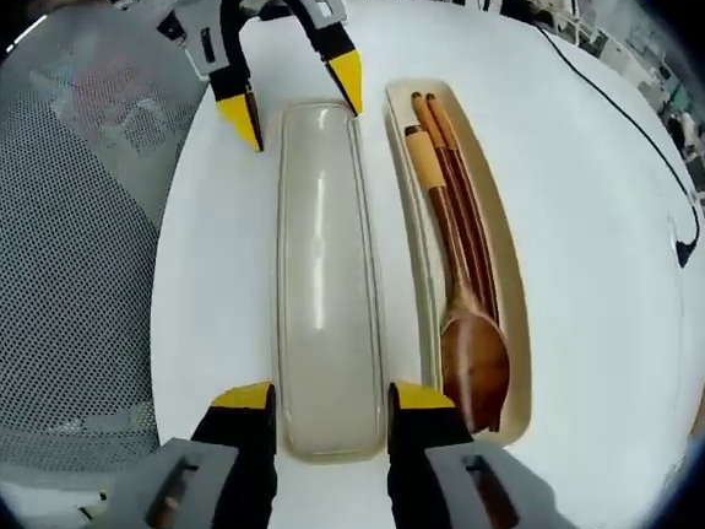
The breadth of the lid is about two inches.
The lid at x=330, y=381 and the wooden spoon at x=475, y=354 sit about three inches from each other.
